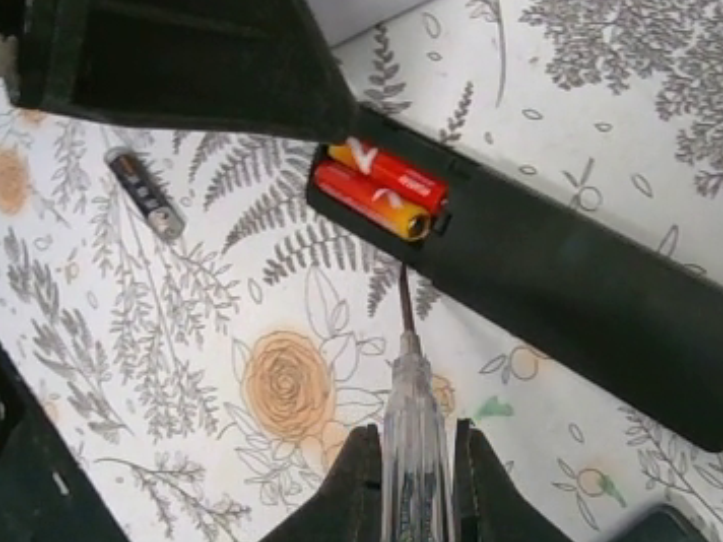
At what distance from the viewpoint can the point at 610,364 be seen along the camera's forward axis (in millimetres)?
203

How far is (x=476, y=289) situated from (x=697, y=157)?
0.224ft

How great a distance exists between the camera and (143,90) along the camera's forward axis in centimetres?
18.5

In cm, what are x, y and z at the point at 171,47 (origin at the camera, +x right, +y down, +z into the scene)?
(-4.1, -4.9, 18.5)

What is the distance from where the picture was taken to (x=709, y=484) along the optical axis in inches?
7.84

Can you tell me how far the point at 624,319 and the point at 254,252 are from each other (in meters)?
0.14

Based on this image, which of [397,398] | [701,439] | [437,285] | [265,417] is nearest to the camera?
[397,398]

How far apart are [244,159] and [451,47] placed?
0.286 ft

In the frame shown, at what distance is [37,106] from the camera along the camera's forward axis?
0.548 ft

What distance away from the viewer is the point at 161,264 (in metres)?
0.32

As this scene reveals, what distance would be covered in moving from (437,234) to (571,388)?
0.191 ft

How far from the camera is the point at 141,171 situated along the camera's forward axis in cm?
31.7

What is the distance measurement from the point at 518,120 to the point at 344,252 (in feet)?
0.24

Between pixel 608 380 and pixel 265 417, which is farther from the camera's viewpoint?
pixel 265 417

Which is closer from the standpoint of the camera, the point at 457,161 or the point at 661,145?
the point at 661,145

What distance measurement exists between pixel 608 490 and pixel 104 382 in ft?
0.71

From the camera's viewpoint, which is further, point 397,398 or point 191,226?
point 191,226

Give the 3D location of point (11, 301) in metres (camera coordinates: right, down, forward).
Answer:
(-0.157, 0.015, 0.373)

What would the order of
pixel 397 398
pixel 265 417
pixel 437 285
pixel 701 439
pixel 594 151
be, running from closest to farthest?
1. pixel 397 398
2. pixel 701 439
3. pixel 594 151
4. pixel 437 285
5. pixel 265 417

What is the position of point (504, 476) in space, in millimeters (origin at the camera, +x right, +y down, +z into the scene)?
(21, 30, 114)

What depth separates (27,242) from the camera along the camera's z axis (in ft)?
1.19

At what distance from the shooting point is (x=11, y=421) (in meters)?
0.38

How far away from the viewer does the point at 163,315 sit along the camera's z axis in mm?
317
